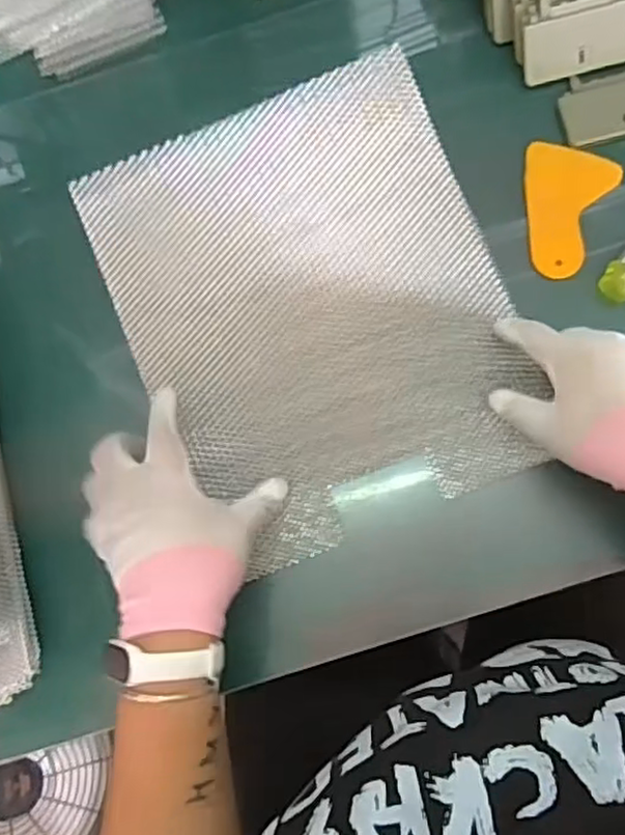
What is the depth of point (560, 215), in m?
0.52
